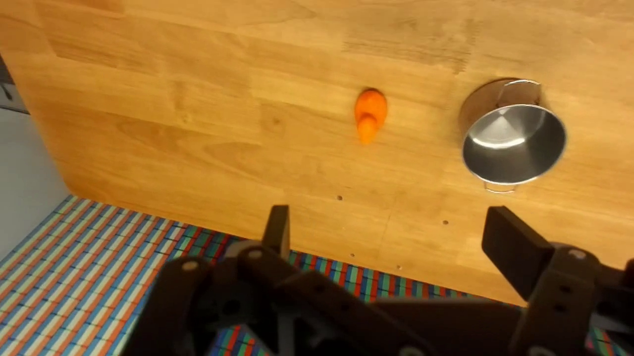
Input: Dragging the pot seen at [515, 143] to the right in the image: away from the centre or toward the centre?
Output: Away from the centre.
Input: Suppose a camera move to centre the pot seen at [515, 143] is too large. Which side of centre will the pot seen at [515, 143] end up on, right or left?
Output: Left.
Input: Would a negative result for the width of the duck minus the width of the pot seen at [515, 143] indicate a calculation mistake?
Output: No.
